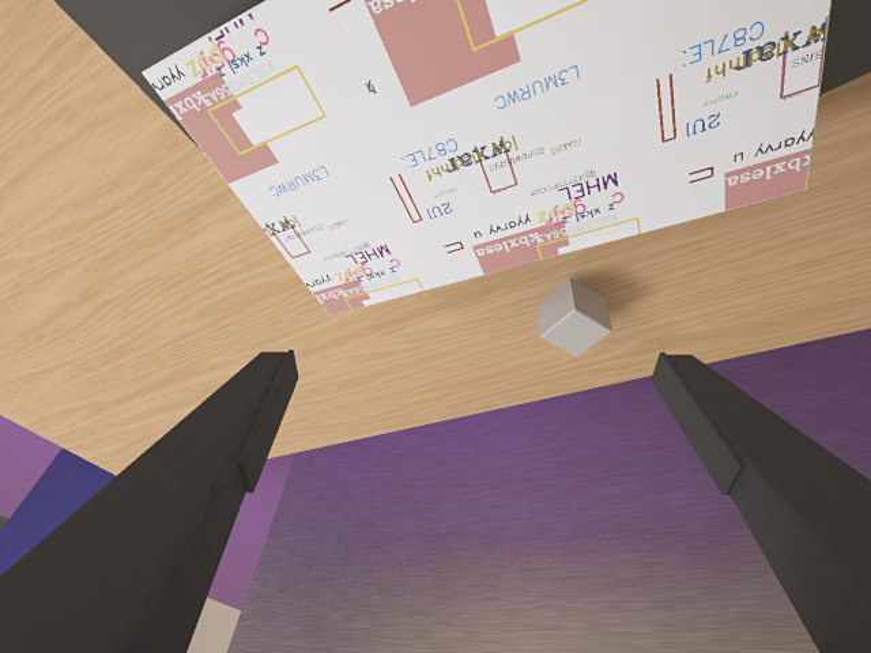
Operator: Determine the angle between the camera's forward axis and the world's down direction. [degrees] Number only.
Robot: 45
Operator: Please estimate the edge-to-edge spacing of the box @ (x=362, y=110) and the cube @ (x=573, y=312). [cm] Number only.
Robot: 6.2
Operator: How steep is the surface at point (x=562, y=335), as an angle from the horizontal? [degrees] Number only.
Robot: 0
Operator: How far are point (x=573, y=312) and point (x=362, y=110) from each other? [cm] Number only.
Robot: 17.1
